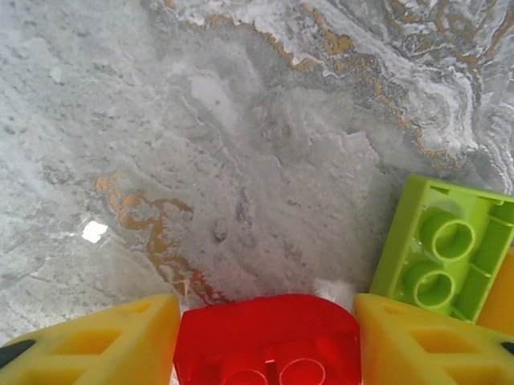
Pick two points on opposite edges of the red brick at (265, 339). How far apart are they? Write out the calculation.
Actual span ≈ 4.7 cm
Endpoints: (177, 339), (359, 339)
Span in the image = 359 - 177 = 182 px
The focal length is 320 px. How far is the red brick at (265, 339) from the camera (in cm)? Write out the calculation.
Depth = focal length · actual span / span in the image = 320 · 4.7 / 182 = 8.3 cm
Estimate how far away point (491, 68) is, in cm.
8.9
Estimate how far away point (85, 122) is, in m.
0.083
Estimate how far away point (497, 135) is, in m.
0.095
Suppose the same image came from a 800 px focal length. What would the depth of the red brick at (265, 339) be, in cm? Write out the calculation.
Depth = focal length · actual span / span in the image = 800 · 4.7 / 182 = 20.7 cm
